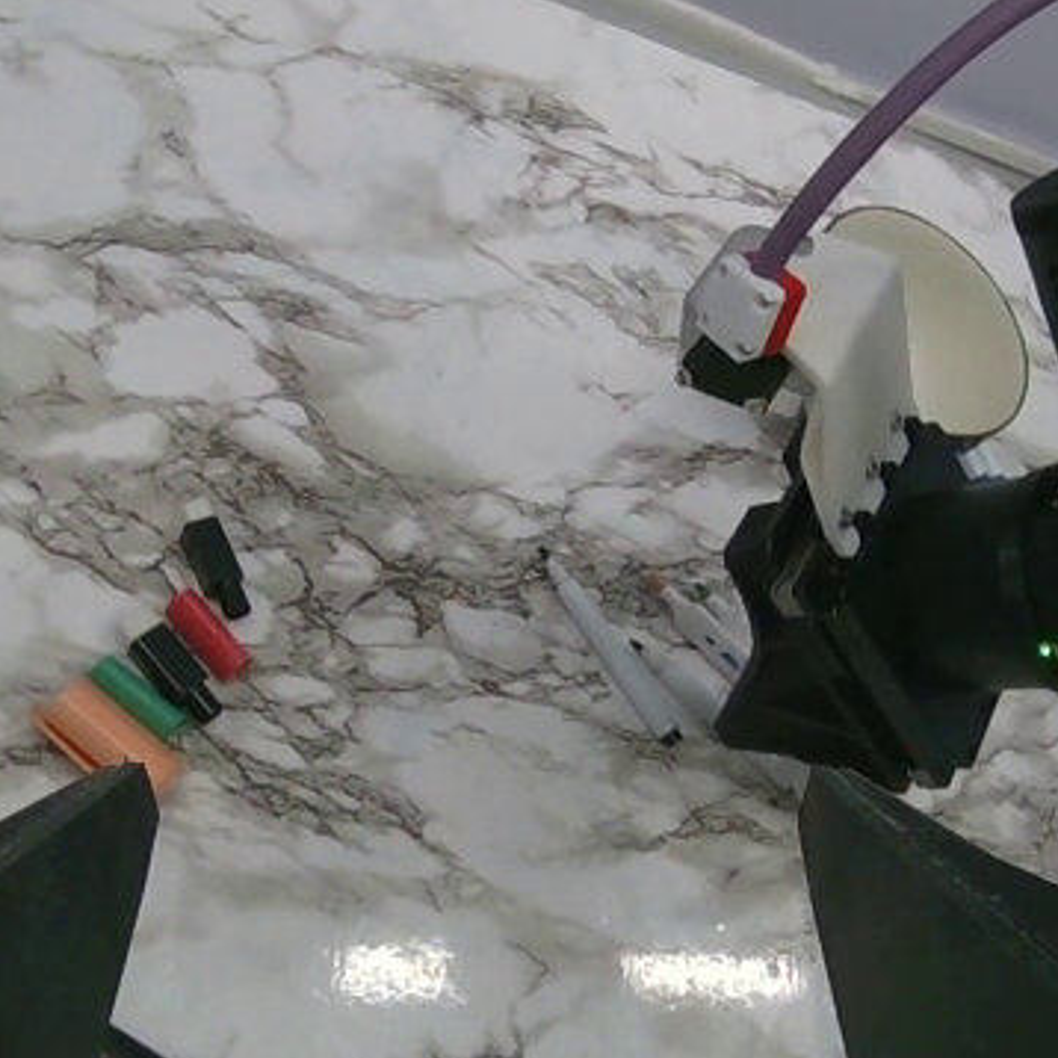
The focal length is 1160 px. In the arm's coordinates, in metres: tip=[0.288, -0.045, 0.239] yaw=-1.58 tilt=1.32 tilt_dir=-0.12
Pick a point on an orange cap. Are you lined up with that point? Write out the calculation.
Orange cap: pixel (81, 722)
Spot straight below the gripper: (200, 1003)
Gap right in the image ≈ -0.045 m
Gap up in the image ≈ 0.073 m
Image right, in the arm's axes = (cos(yaw), sin(yaw)) = (cos(-1.58), sin(-1.58)) = (-0.009, -1.000)
Image up, in the arm's axes = (-sin(yaw), cos(yaw)) = (1.000, -0.009)
Move = gap right * image right + gap up * image up = -0.045 * (-0.009, -1.000) + 0.073 * (1.000, -0.009) = (0.073, 0.044) m
Goal = tip + move = (0.288, -0.045) + (0.073, 0.044) = (0.361, -0.001) m
Distance to move = sqrt(0.073^2 + 0.044^2) = 0.085 m
Lined up (within 0.02 m)? 0.085 >= 0.02, so no
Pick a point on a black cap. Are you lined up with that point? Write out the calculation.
Black cap: pixel (211, 560)
Spot straight below the gripper: (200, 1003)
Gap right in the image ≈ -0.014 m
Gap up in the image ≈ 0.135 m
Image right, in the arm's axes = (cos(yaw), sin(yaw)) = (cos(-1.58), sin(-1.58)) = (-0.009, -1.000)
Image up, in the arm's axes = (-sin(yaw), cos(yaw)) = (1.000, -0.009)
Move = gap right * image right + gap up * image up = -0.014 * (-0.009, -1.000) + 0.135 * (1.000, -0.009) = (0.135, 0.013) m
Goal = tip + move = (0.288, -0.045) + (0.135, 0.013) = (0.423, -0.032) m
Distance to move = sqrt(0.135^2 + 0.013^2) = 0.136 m
Lined up (within 0.02 m)? 0.136 >= 0.02, so no
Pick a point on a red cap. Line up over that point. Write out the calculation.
Red cap: pixel (199, 625)
Spot straight below the gripper: (200, 1003)
Gap right in the image ≈ -0.015 m
Gap up in the image ≈ 0.113 m
Image right, in the arm's axes = (cos(yaw), sin(yaw)) = (cos(-1.58), sin(-1.58)) = (-0.009, -1.000)
Image up, in the arm's axes = (-sin(yaw), cos(yaw)) = (1.000, -0.009)
Move = gap right * image right + gap up * image up = -0.015 * (-0.009, -1.000) + 0.113 * (1.000, -0.009) = (0.113, 0.014) m
Goal = tip + move = (0.288, -0.045) + (0.113, 0.014) = (0.401, -0.031) m
Distance to move = sqrt(0.113^2 + 0.014^2) = 0.114 m
Lined up before the move (within 0.02 m)? 0.114 >= 0.02, so no
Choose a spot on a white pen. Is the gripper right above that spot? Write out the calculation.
White pen: pixel (625, 669)
Spot straight below the gripper: (200, 1003)
Gap right in the image ≈ 0.141 m
Gap up in the image ≈ 0.126 m
Image right, in the arm's axes = (cos(yaw), sin(yaw)) = (cos(-1.58), sin(-1.58)) = (-0.009, -1.000)
Image up, in the arm's axes = (-sin(yaw), cos(yaw)) = (1.000, -0.009)
Move = gap right * image right + gap up * image up = 0.141 * (-0.009, -1.000) + 0.126 * (1.000, -0.009) = (0.125, -0.142) m
Goal = tip + move = (0.288, -0.045) + (0.125, -0.142) = (0.413, -0.187) m
Distance to move = sqrt(0.125^2 + (-0.142)^2) = 0.189 m
Lined up (within 0.02 m)? 0.189 >= 0.02, so no
